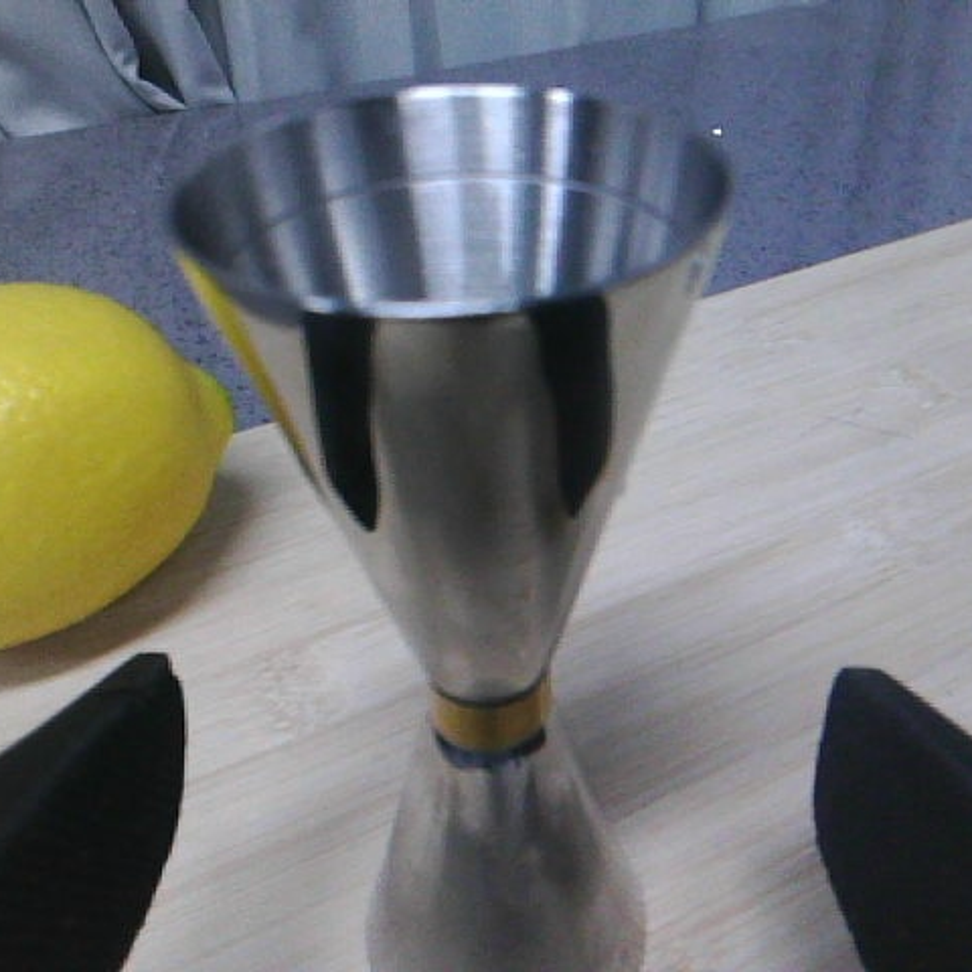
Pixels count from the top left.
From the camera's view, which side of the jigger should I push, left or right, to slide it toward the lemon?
right

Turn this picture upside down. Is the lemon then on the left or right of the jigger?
right

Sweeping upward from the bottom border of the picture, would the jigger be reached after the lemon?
yes

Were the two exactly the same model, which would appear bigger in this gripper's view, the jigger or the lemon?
the jigger

